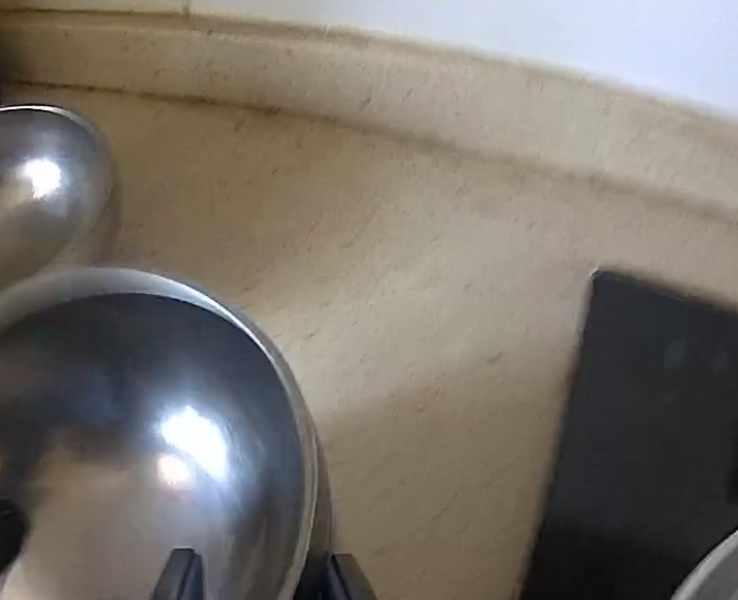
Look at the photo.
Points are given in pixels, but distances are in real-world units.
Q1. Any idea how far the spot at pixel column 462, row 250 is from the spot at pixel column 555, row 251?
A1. 37 mm

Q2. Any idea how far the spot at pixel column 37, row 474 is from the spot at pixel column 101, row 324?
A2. 36 mm

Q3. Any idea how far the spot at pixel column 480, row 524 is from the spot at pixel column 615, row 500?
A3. 44 mm

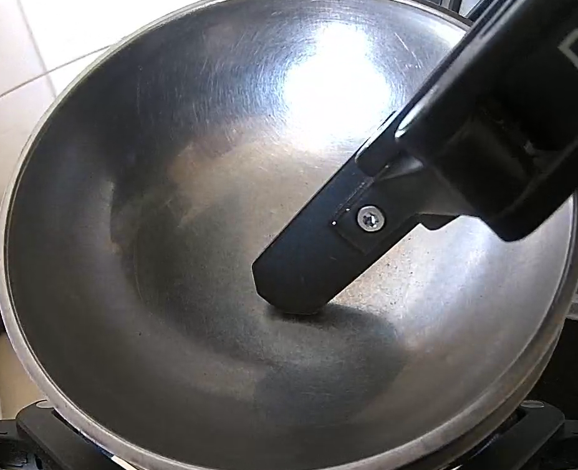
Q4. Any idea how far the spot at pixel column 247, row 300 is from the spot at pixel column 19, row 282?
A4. 60 mm

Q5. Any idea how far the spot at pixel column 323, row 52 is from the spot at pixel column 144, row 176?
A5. 60 mm

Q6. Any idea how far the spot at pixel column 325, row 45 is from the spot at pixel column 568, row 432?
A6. 112 mm

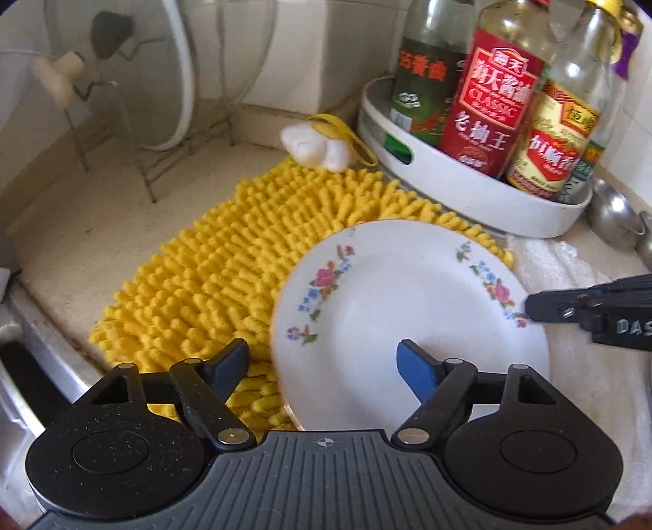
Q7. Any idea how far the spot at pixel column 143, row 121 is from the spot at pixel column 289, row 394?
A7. 282 mm

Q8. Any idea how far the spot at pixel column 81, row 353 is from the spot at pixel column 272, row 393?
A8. 131 mm

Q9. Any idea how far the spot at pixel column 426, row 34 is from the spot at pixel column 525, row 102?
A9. 92 mm

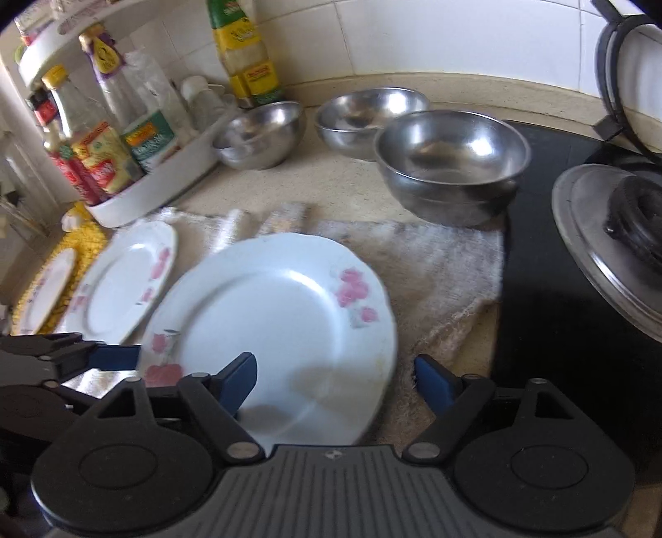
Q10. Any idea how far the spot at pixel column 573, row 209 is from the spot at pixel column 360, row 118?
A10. 221 mm

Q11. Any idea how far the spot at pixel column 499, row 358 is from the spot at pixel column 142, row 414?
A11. 157 mm

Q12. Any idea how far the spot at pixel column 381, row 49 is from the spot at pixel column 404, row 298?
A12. 352 mm

